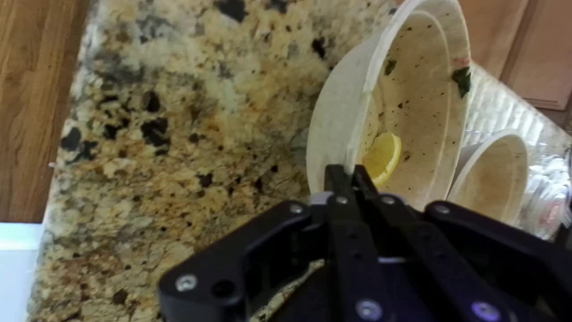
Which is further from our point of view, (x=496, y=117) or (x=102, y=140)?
(x=496, y=117)

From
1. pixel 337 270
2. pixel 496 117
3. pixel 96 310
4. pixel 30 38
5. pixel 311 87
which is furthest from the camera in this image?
pixel 30 38

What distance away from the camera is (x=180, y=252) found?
242 millimetres

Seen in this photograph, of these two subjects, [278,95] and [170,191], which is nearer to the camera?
[170,191]

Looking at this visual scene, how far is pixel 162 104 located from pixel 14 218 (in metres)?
1.119

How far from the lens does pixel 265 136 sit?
0.850ft

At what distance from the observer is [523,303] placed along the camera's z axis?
8.2 centimetres

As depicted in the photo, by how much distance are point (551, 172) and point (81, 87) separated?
0.816m

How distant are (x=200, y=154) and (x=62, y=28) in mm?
1016

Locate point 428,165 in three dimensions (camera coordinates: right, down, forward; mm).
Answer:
(116, 3, 272)

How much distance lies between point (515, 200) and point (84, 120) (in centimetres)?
51.8

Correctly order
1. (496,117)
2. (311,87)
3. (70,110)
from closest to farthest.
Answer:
(70,110), (311,87), (496,117)

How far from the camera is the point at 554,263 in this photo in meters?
0.093

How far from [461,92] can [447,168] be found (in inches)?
2.39

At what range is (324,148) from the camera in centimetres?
19.4

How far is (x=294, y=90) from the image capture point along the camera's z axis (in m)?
0.264

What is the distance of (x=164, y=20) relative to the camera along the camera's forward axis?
0.201 metres

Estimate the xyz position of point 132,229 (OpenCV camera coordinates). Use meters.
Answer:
(-0.104, 0.045, 0.218)

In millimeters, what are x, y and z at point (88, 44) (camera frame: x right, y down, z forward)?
(-115, -68, 189)

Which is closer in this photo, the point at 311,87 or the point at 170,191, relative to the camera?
the point at 170,191

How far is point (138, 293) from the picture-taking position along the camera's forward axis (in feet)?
0.758

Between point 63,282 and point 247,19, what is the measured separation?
0.208 m

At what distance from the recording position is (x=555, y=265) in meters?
0.093
